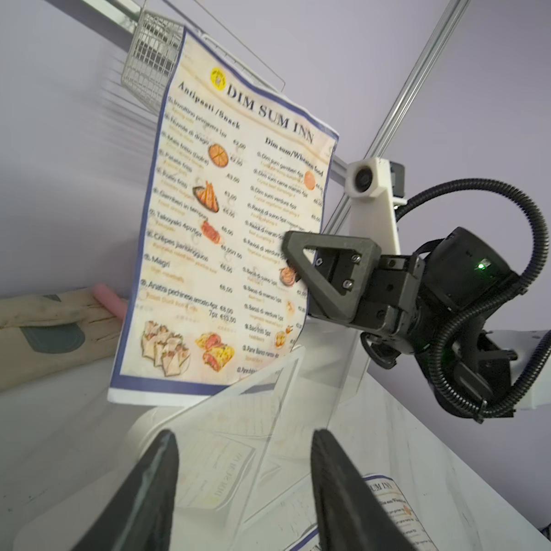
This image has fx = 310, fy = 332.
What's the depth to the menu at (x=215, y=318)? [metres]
0.188 m.
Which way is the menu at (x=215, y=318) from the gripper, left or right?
Left.
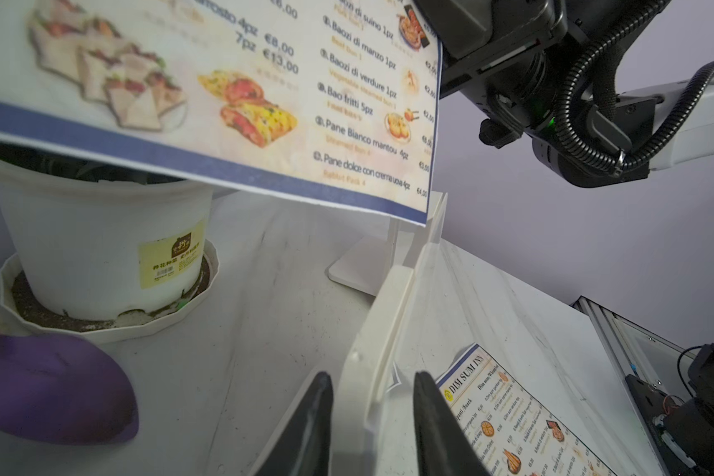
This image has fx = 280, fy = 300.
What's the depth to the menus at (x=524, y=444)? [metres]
0.306 m.
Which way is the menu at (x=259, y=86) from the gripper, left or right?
Left.
